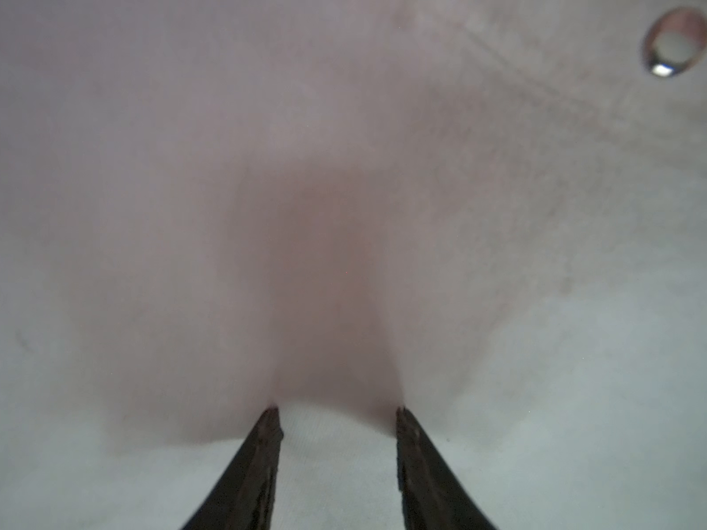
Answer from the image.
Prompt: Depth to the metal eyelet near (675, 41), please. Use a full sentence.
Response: By my estimate, the metal eyelet near (675, 41) is 6.9 cm from the camera.

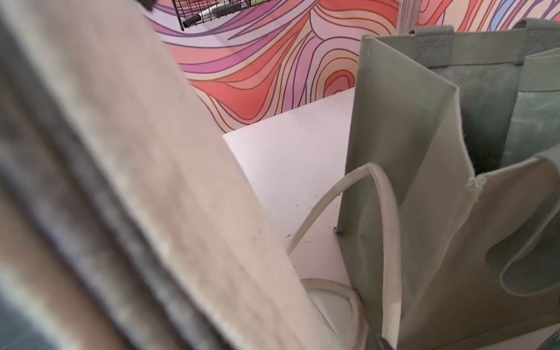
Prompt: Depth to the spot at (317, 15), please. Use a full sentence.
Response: By my estimate, the spot at (317, 15) is 69.9 cm from the camera.

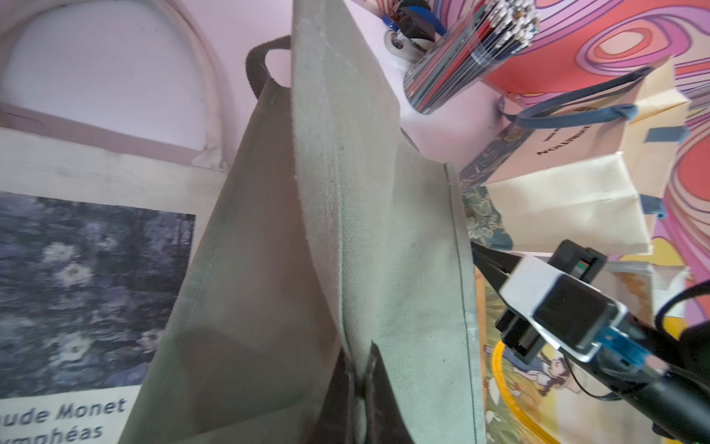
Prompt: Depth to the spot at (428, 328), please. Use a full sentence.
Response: By my estimate, the spot at (428, 328) is 19.1 cm from the camera.

